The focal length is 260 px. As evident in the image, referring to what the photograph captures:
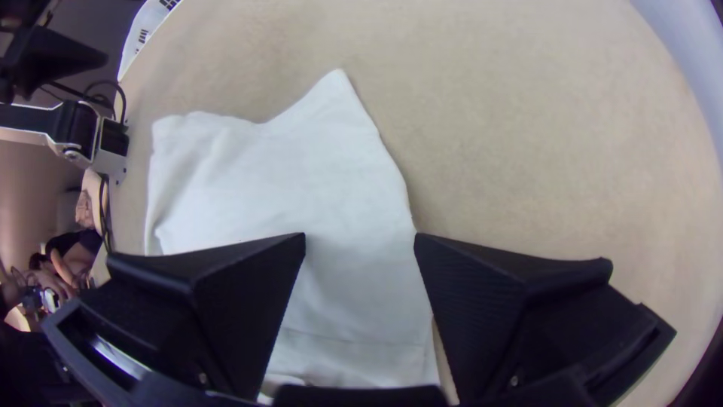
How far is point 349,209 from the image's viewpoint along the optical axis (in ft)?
0.387

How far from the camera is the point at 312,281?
0.108 m

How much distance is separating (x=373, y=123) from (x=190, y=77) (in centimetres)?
24.0

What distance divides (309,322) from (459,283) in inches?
2.96

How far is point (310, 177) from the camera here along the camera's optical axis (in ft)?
0.434

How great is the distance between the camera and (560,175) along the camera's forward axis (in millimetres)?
121

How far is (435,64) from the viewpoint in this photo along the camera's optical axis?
0.513ft

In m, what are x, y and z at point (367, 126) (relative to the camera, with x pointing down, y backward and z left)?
(-0.029, -0.160, -0.003)

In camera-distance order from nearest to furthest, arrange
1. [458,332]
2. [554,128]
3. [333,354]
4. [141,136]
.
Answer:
1. [458,332]
2. [333,354]
3. [554,128]
4. [141,136]

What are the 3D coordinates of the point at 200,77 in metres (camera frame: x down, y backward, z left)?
(-0.106, -0.234, 0.180)

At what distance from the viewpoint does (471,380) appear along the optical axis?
0.169 ft

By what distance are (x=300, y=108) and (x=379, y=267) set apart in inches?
4.91

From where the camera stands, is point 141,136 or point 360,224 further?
point 141,136

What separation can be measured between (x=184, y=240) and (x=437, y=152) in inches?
5.85

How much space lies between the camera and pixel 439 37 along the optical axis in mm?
159

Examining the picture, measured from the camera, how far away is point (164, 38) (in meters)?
0.314

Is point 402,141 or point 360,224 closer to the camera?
point 360,224

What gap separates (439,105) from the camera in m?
0.151

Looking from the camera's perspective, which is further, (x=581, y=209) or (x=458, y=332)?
(x=581, y=209)

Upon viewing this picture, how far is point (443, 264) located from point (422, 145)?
0.086 metres

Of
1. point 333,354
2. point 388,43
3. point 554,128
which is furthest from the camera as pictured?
point 388,43

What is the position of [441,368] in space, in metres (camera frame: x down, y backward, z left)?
(0.113, -0.113, -0.046)

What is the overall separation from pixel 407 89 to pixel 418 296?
4.80 inches
